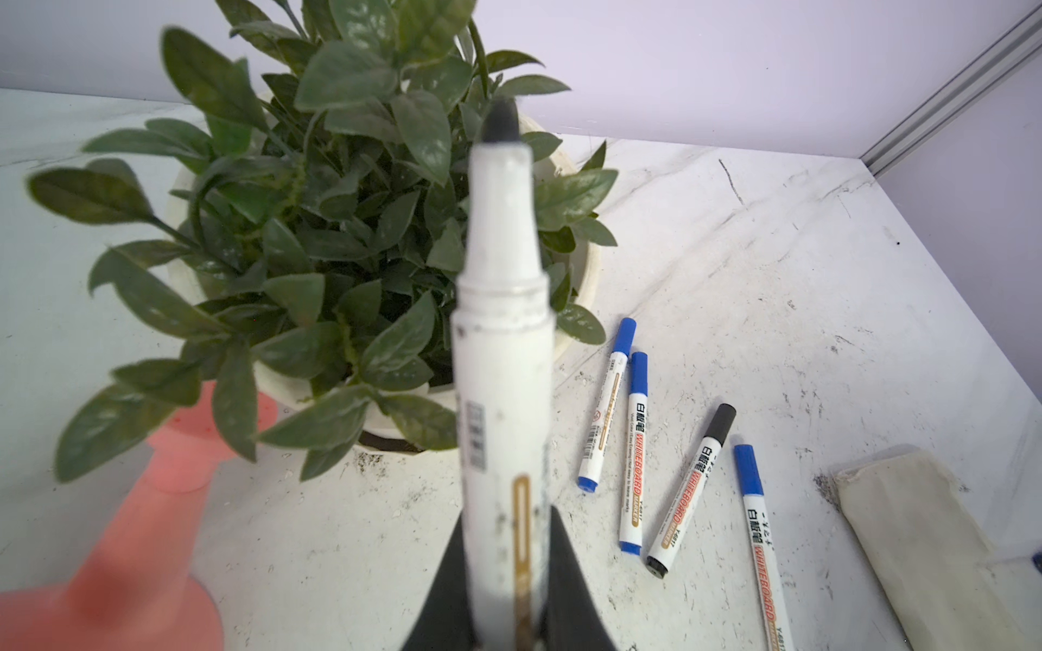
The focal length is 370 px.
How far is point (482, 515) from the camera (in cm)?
5.2
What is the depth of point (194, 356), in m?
0.09
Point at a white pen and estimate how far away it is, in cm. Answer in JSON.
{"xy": [591, 464], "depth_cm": 25.2}
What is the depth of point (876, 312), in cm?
40.4
